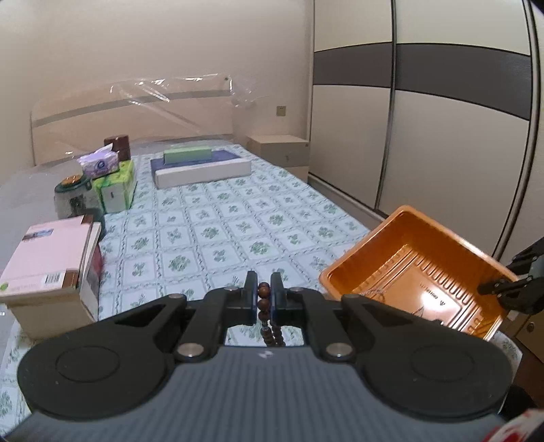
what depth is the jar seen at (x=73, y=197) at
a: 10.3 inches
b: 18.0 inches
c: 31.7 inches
b
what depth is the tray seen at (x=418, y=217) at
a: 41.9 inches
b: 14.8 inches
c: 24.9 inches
b
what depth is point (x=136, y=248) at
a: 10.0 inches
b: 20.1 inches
b
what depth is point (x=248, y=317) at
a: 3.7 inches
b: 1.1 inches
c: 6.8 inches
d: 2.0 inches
a
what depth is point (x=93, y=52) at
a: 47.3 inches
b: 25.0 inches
a
